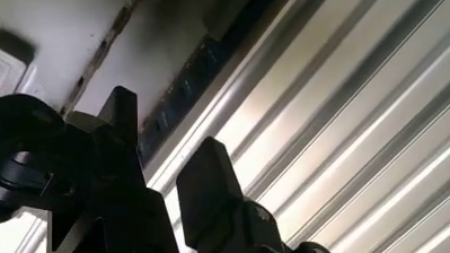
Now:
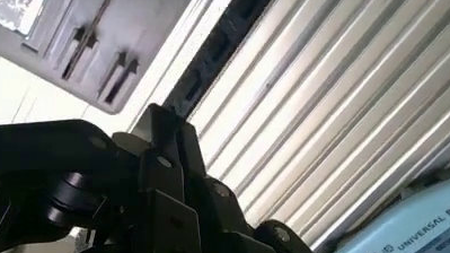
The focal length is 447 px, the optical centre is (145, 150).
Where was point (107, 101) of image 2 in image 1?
hidden
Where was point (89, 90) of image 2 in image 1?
hidden
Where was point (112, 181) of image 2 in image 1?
on the gripper
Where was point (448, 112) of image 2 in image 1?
out of view
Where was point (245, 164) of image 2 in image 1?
out of view
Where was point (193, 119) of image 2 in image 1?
hidden
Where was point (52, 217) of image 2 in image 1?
on the gripper
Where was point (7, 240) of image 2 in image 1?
on the gripper
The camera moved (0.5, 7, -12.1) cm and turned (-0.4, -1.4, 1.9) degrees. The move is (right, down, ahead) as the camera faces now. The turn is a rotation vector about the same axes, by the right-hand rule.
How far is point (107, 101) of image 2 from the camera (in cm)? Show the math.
Match in image 1: hidden, so can't triangulate
Depth ≈ 31.1 cm
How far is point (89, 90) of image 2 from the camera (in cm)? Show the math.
Match in image 1: hidden, so can't triangulate
Depth ≈ 32.0 cm
